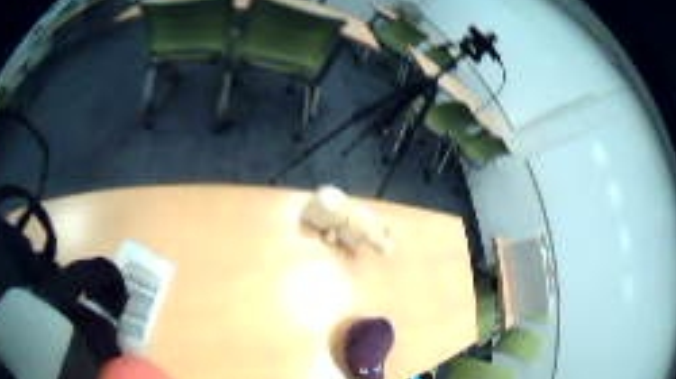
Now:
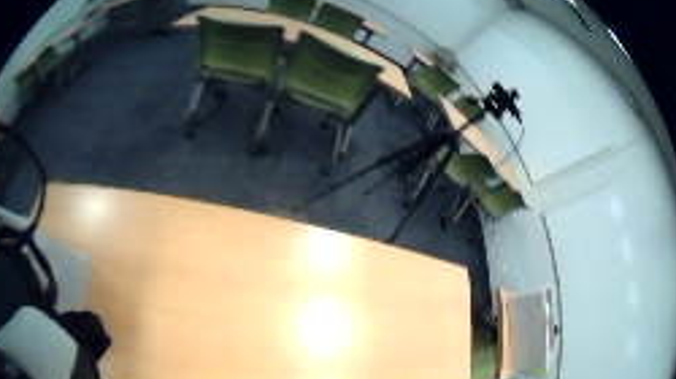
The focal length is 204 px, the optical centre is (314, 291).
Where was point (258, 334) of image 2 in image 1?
[257, 316]
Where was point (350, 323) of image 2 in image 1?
[352, 288]
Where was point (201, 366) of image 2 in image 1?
[202, 362]
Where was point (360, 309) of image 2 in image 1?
[361, 272]
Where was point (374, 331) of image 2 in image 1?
[378, 293]
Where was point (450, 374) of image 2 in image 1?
[458, 327]
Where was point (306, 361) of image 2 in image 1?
[313, 335]
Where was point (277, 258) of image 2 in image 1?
[263, 229]
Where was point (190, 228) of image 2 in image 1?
[162, 215]
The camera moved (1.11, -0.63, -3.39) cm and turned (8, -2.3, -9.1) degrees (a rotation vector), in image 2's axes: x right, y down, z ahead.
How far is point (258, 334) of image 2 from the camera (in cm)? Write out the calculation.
Match in image 1: (257, 316)
Lens distortion: small
Without the rotation = (257, 316) rotated by (-8, 2.3, 9.1) degrees = (259, 336)
Disparity in y = 336 - 334 = 2 px, too small to triangulate
Depth ≈ 35.4 cm
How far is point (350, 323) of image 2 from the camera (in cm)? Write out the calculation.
Match in image 1: (352, 288)
Lens distortion: small
Without the rotation = (352, 288) rotated by (-8, 2.3, 9.1) degrees = (359, 323)
Disparity in x = 359 - 350 = 9 px, too small to triangulate
Depth ≈ 42.3 cm
